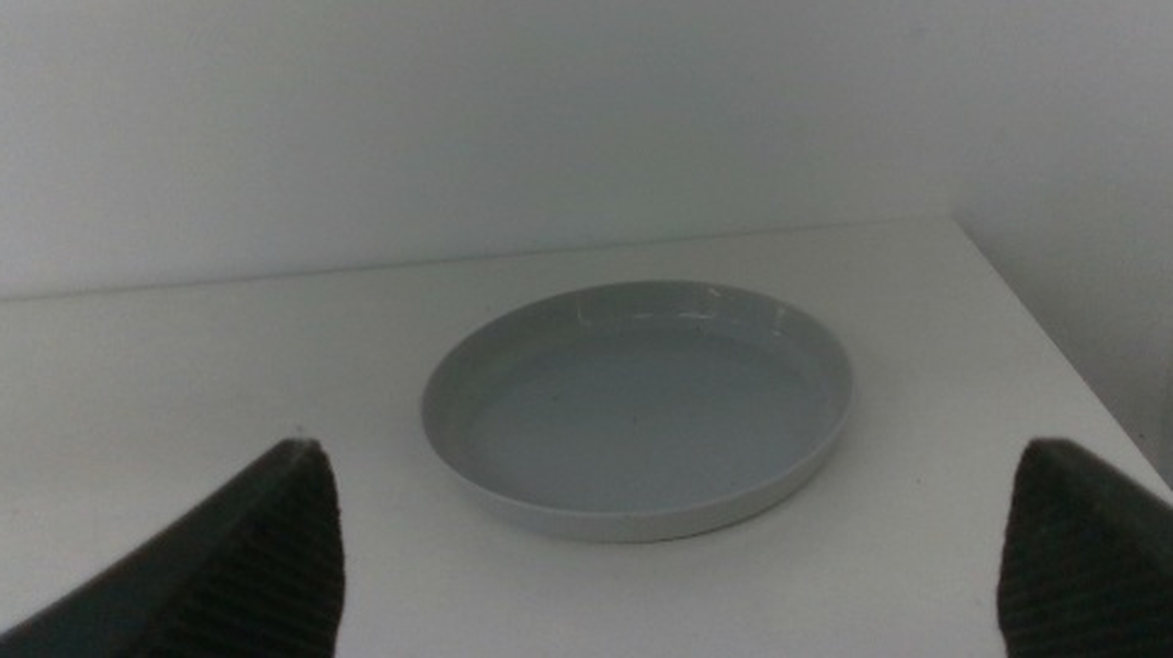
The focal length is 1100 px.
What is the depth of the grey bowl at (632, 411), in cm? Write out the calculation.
Real span ≈ 17.9 cm
Opposite edges: (423, 411), (846, 411)
Span in the image = 846 − 423 = 423 px
Distance = focal length × real span / span in the image = 1100 × 17.9 / 423 = 46.5 cm
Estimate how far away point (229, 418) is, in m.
0.504
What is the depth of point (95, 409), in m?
0.517
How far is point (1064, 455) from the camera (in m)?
0.110
